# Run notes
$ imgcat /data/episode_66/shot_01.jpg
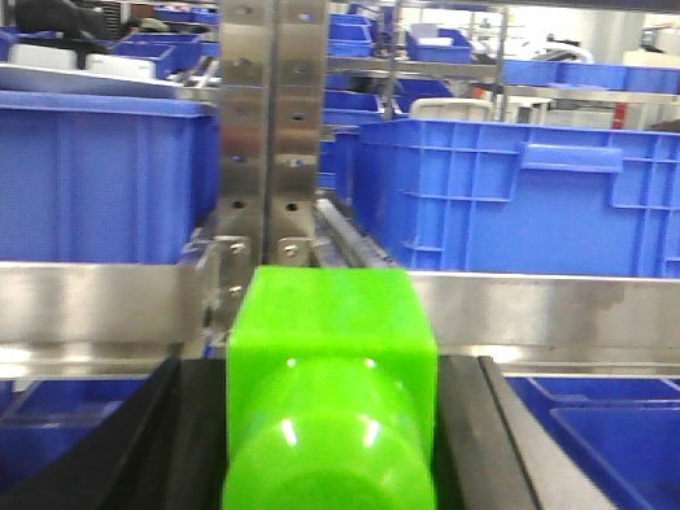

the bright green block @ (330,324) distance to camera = 3.6 inches
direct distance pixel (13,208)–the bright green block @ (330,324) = 21.4 inches
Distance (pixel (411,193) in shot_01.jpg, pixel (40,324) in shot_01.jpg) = 14.6 inches
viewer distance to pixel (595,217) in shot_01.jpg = 26.9 inches
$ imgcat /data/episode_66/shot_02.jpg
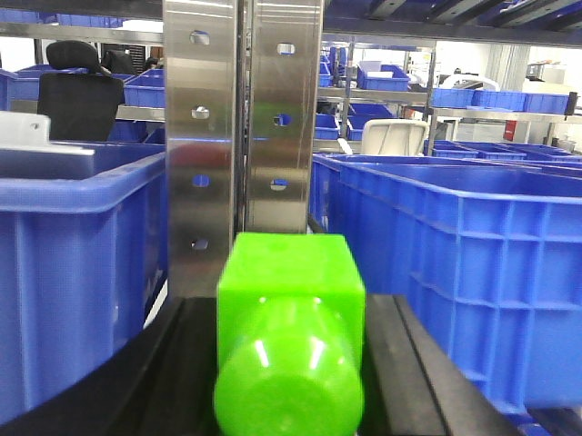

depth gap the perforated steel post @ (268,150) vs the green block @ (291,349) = 9.3 inches
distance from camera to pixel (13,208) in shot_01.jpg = 21.8 inches
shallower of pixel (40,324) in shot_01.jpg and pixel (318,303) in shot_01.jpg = Pixel (318,303) in shot_01.jpg
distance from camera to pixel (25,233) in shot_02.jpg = 9.2 inches
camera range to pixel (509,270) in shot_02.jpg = 12.7 inches
